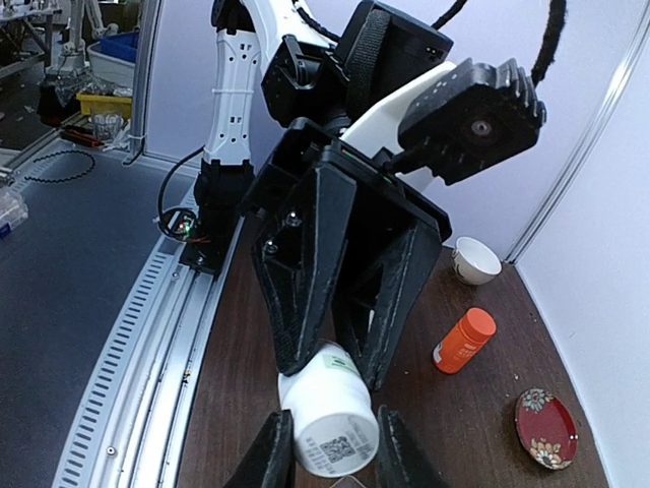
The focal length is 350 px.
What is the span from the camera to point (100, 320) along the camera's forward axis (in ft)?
1.235

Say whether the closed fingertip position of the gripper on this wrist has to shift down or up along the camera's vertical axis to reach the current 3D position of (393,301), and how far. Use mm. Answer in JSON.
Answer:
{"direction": "up", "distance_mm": 31}

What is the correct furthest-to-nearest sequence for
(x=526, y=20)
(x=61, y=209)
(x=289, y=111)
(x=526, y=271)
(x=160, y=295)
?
(x=526, y=271) → (x=526, y=20) → (x=61, y=209) → (x=160, y=295) → (x=289, y=111)

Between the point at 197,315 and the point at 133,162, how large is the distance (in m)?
0.432

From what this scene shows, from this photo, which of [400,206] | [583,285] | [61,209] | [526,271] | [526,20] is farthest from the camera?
[526,271]

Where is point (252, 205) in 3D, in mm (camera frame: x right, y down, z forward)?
(-41, -19, 178)

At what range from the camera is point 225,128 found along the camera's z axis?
1.468 ft

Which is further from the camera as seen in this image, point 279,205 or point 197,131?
point 197,131

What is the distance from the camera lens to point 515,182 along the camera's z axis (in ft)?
2.527

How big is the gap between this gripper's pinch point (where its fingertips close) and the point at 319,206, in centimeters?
7.7

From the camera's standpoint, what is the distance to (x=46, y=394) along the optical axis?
273mm

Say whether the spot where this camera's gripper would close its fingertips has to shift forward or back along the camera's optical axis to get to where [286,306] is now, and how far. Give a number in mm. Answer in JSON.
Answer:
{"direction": "forward", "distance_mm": 46}

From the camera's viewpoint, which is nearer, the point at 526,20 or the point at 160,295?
the point at 160,295

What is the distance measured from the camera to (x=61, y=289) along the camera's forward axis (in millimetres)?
383

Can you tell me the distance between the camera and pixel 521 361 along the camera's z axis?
571 mm

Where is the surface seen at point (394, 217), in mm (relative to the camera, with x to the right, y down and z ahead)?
(29, -11, 155)

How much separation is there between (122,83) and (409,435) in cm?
95.5

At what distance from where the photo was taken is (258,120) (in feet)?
2.233

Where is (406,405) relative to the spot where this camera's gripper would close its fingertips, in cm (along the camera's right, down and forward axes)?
(10.6, 17.4, 34.5)

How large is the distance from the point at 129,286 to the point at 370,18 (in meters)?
0.451

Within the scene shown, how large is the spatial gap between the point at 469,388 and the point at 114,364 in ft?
1.688

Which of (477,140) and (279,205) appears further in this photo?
(279,205)

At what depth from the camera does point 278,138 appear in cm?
70.6

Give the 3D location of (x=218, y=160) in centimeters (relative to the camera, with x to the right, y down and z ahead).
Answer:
(-15.7, -11.5, 46.2)

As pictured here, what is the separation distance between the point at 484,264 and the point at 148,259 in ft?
2.167

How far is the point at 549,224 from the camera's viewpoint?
787mm

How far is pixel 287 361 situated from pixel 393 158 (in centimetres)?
9.7
